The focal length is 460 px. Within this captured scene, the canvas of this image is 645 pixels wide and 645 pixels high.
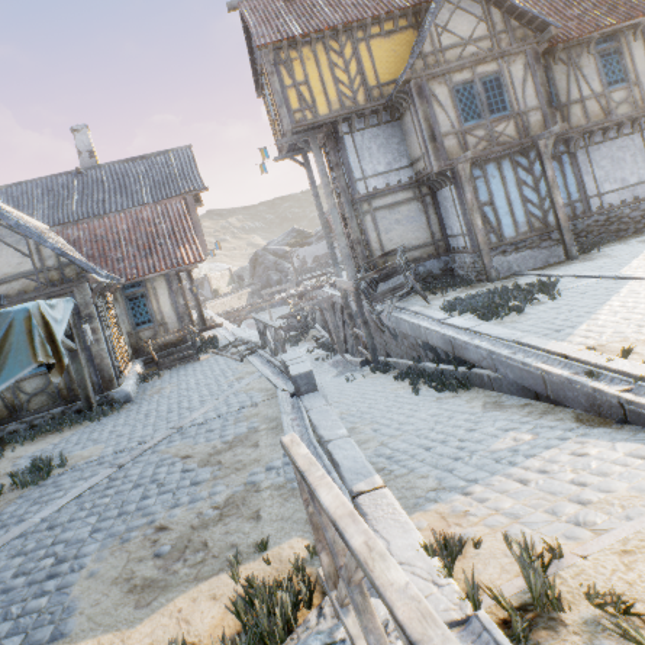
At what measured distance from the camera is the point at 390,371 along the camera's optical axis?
52.4ft

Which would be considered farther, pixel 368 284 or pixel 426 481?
pixel 368 284

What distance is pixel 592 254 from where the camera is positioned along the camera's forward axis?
15.6 meters

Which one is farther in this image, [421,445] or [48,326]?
[48,326]

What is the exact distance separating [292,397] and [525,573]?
230 inches

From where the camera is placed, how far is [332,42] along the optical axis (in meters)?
15.7

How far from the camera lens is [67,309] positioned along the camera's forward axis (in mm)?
10898

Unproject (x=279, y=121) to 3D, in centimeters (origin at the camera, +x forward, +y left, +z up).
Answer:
(1666, 166, 765)

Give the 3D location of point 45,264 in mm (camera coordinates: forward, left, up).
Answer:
(11837, 7557, 1587)

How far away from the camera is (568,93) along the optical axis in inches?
634

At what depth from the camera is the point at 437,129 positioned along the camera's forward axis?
48.8 feet

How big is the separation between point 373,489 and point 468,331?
5923mm

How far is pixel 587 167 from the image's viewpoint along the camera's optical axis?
1715 cm

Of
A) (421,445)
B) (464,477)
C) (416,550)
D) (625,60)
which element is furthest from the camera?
(625,60)

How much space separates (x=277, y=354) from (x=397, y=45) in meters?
12.2

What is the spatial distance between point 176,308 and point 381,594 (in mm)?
16871

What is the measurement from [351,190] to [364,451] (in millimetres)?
11595

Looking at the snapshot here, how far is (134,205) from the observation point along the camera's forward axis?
21.2 m

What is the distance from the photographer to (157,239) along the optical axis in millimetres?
17871

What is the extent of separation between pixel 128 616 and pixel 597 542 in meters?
3.79

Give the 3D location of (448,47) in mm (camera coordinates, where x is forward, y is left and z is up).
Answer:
(14514, -4057, 8946)

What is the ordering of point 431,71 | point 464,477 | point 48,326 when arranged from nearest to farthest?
1. point 464,477
2. point 48,326
3. point 431,71

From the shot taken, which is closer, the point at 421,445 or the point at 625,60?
the point at 421,445
